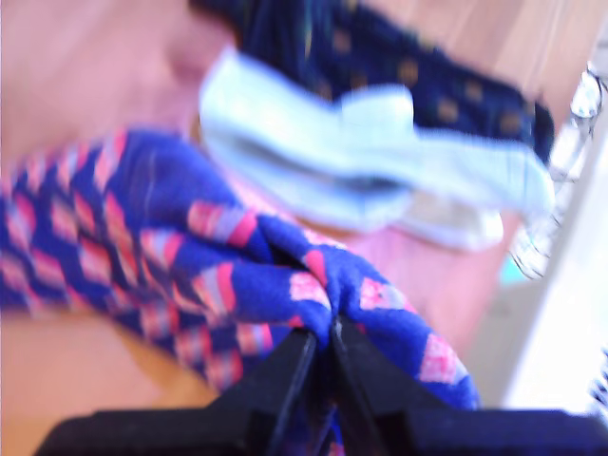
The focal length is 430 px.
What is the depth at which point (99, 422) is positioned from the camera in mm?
57

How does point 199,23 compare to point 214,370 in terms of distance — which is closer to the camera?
point 214,370

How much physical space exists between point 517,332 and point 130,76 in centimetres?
35.0

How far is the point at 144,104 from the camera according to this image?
0.988 feet

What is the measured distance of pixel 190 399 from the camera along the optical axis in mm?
277

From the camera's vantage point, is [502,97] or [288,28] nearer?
[288,28]

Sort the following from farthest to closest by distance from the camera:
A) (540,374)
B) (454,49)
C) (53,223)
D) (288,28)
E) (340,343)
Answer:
(454,49) → (540,374) → (288,28) → (53,223) → (340,343)

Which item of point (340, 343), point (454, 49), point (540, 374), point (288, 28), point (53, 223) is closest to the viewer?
point (340, 343)

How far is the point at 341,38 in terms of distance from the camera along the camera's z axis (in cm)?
33.1

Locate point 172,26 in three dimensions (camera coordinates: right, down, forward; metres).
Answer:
(-0.101, -0.152, 0.317)

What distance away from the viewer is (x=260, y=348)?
0.274 m

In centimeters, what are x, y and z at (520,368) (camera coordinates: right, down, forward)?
(16.2, 10.4, 33.3)

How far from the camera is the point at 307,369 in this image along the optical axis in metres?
0.102

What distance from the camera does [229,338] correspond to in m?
0.273

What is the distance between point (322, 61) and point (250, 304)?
239mm

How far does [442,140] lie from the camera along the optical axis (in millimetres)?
290

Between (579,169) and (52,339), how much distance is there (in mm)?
431

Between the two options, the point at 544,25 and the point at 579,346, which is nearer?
the point at 579,346

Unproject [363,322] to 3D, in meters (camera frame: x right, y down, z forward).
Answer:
(0.015, 0.025, 0.122)

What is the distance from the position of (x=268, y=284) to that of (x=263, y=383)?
4.3 centimetres

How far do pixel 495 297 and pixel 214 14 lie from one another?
311mm

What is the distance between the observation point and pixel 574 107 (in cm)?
40.2

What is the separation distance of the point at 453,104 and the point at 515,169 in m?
0.075
